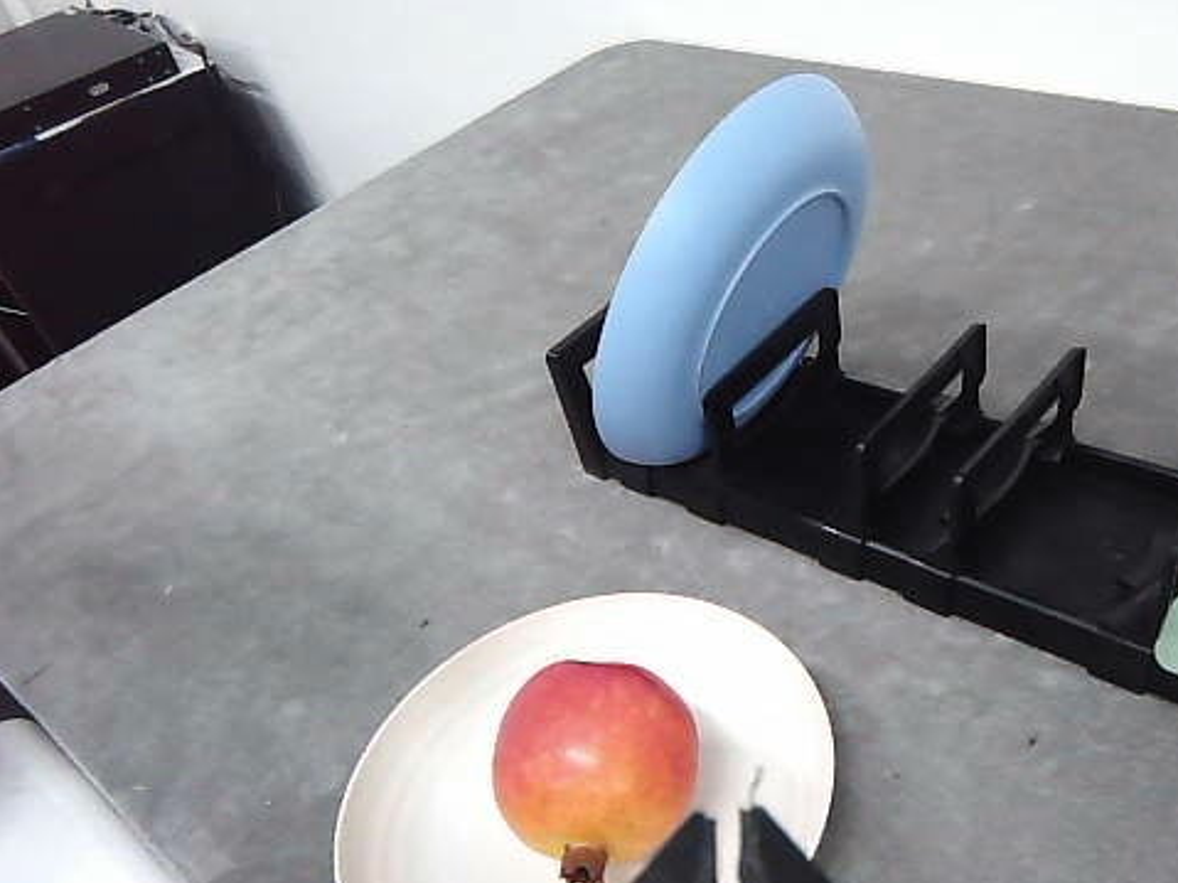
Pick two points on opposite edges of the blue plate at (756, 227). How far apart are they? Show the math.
Physical size: about 18.2 cm
Edge pixels: (598, 428), (852, 111)
Size in the image = sqrt((852 - 598)^2 + (428 - 111)^2) = 406 px
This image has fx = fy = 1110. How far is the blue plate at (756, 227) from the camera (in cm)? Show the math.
Depth = focal length * physical size / size in the image = 1110 * 18.2 / 406 = 49.8 cm
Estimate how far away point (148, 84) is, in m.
1.574
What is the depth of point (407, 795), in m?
0.463
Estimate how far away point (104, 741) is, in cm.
53.6
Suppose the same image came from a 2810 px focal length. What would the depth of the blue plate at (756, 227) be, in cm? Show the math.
Depth = focal length * physical size / size in the image = 2810 * 18.2 / 406 = 126.0 cm
